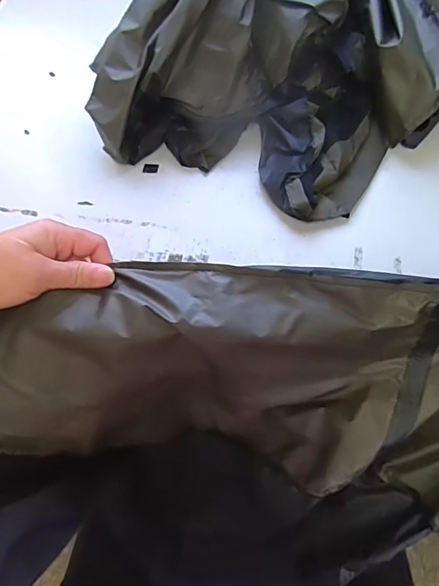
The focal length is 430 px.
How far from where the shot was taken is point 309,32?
49.5 centimetres

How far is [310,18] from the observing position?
1.599ft

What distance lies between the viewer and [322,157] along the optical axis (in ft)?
1.691

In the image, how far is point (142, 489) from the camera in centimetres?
45.0

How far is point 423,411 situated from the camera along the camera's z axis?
0.381 m

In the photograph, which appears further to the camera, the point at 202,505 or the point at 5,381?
the point at 202,505

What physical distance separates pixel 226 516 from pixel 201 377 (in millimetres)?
154

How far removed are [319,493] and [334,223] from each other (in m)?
0.286

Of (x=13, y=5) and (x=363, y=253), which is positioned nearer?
(x=363, y=253)

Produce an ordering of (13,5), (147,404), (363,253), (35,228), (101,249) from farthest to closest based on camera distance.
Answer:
(13,5) > (363,253) > (147,404) > (101,249) > (35,228)

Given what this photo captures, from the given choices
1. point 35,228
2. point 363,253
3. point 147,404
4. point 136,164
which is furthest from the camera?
point 136,164

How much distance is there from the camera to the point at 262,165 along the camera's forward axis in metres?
0.530

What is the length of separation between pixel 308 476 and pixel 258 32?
50.3cm

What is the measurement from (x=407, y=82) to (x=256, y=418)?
1.356 feet

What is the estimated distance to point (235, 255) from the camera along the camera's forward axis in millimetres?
507

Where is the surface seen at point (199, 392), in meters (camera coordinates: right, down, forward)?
(-0.018, 0.090, 0.405)

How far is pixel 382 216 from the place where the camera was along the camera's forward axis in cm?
50.1

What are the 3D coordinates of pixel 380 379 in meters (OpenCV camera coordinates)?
(0.147, 0.078, 0.393)

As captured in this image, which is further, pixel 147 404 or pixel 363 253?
pixel 363 253

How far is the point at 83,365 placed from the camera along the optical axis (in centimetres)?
35.1

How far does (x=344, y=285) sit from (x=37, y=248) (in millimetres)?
235

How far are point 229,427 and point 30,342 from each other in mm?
201

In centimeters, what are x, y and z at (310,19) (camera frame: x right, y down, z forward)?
(10.9, -32.7, 48.7)
